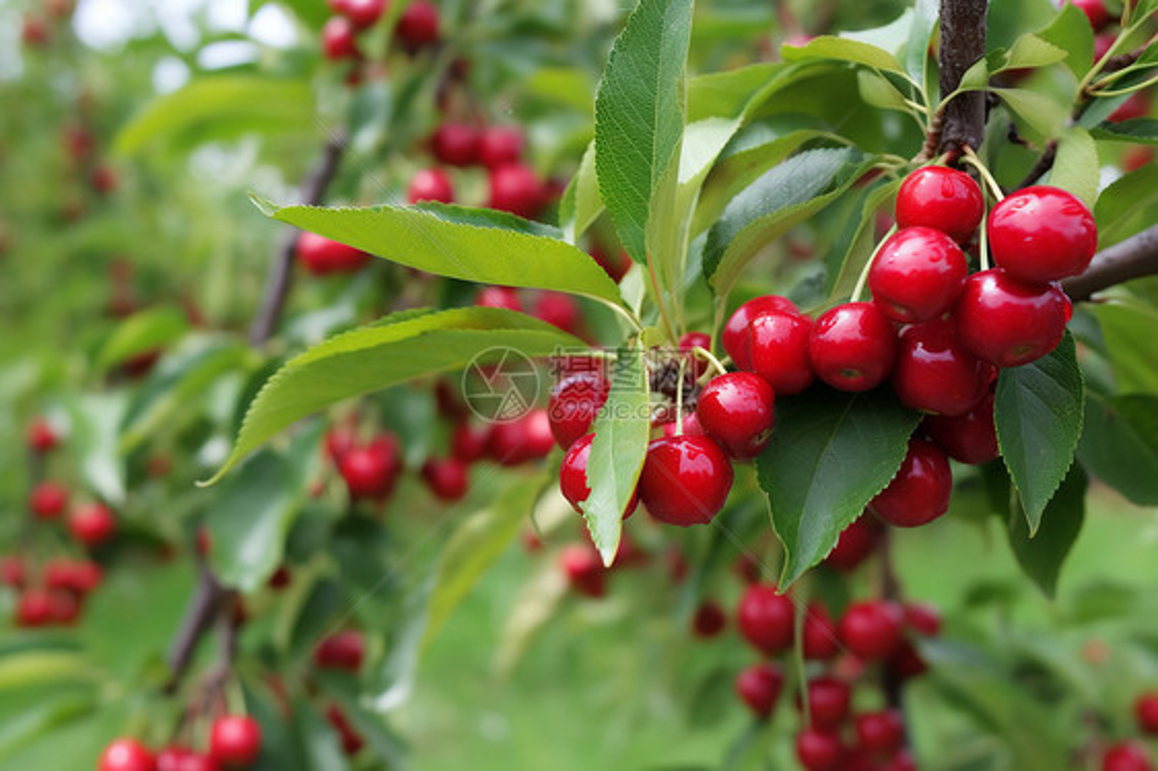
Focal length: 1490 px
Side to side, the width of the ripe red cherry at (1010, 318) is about 20mm.
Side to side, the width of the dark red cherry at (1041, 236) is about 20mm.
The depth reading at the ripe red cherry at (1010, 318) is 268mm.
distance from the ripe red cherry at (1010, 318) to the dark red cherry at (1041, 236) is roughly 16mm
